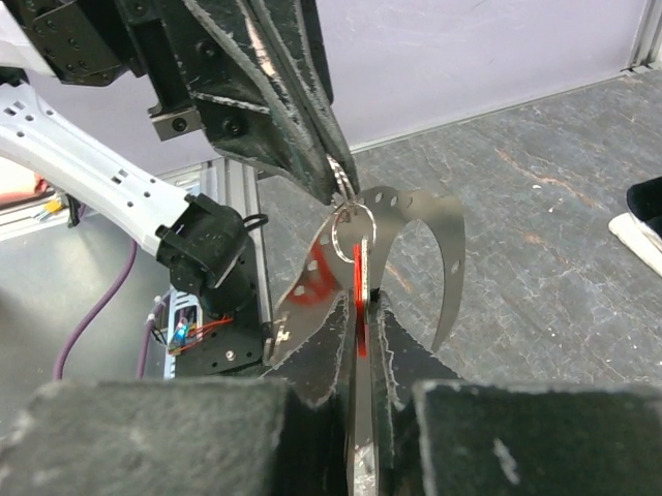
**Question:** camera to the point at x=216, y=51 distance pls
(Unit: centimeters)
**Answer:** 17.0 cm.

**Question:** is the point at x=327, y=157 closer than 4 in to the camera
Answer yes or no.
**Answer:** No.

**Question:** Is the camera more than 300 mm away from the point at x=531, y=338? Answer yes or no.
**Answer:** Yes.

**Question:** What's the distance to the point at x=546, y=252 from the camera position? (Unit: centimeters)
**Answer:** 51.6 cm.

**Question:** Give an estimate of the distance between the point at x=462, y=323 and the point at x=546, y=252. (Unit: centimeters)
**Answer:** 14.3 cm.

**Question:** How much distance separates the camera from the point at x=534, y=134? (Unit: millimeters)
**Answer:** 656 mm.

